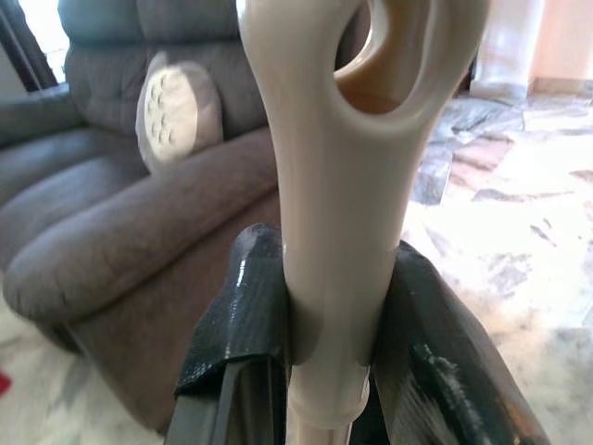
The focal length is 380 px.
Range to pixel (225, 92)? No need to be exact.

The depth of pixel (225, 92) is 0.89 metres.

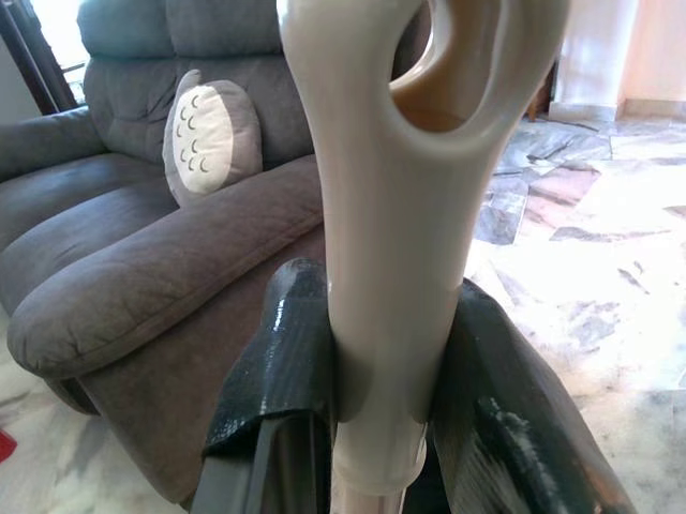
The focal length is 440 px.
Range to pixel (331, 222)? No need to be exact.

The depth of pixel (331, 222) is 0.06 metres.

